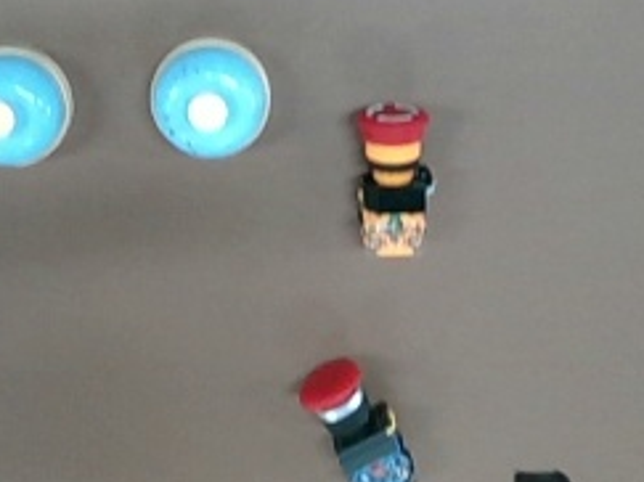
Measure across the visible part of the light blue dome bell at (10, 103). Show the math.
Real size: about 6.0 cm
Opposite edges: (10, 48), (10, 165)
Size in the image = 165 - 48 = 117 px
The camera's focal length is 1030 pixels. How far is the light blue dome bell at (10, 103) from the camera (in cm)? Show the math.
Depth = focal length * real size / size in the image = 1030 * 6.0 / 117 = 52.8 cm
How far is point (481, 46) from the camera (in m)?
0.549
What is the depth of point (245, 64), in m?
0.529
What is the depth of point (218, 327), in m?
0.585
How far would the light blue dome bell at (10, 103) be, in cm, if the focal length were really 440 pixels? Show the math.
Depth = focal length * real size / size in the image = 440 * 6.0 / 117 = 22.6 cm
